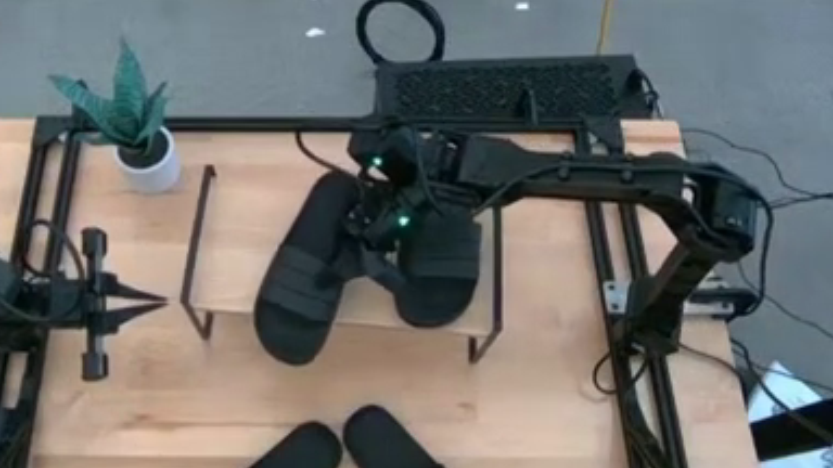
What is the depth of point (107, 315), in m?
0.809
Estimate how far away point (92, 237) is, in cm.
81.4
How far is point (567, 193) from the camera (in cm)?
71.3
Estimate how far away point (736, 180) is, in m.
0.687
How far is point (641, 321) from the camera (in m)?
0.895
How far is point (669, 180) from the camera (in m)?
0.658
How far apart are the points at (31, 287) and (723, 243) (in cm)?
74.7
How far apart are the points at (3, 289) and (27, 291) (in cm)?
7.8
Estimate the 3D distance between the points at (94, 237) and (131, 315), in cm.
10.2
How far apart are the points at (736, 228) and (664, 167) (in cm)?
9.1
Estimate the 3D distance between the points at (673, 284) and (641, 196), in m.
0.198
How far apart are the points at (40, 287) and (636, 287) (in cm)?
75.0
